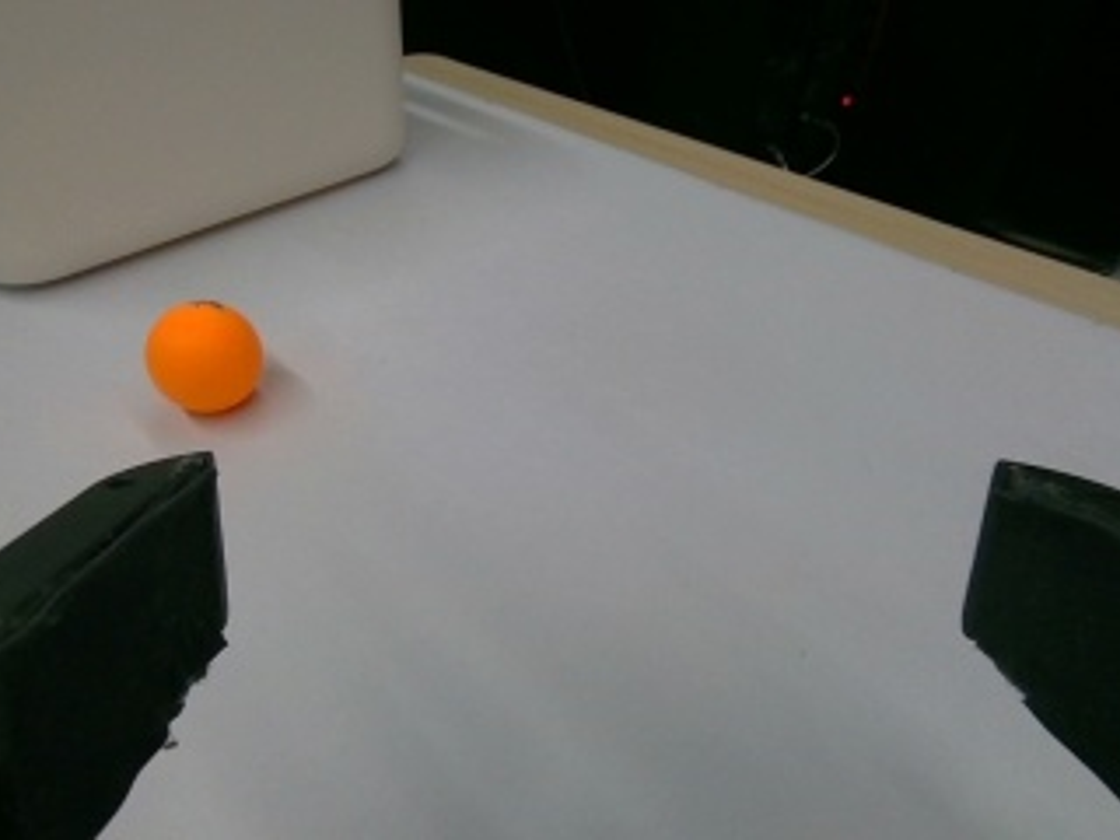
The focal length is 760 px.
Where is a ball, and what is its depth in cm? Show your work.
Pixel: (208, 351)
Edge pixels: (204, 302), (204, 414)
Span in the image = 414 - 302 = 112 px
Actual span ≈ 3.9 cm
Depth = focal length * actual span / span in the image = 760 * 3.9 / 112 = 26.5 cm
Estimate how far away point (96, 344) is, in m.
0.318
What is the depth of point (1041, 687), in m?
0.075
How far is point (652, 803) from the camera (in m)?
0.177
